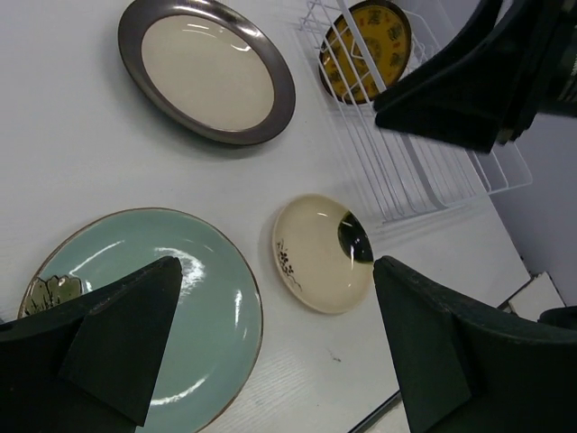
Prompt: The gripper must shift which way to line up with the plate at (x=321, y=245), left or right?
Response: From what I can see, right.

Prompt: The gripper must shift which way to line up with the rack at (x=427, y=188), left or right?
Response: From what I can see, right.

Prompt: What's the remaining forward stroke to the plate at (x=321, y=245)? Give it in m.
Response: That'd be 0.178 metres.

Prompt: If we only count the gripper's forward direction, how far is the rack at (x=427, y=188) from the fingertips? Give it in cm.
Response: About 22.8 centimetres along the axis.

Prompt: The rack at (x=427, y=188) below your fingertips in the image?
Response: No.

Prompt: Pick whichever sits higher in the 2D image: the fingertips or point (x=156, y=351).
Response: The fingertips are higher in the 2D image.

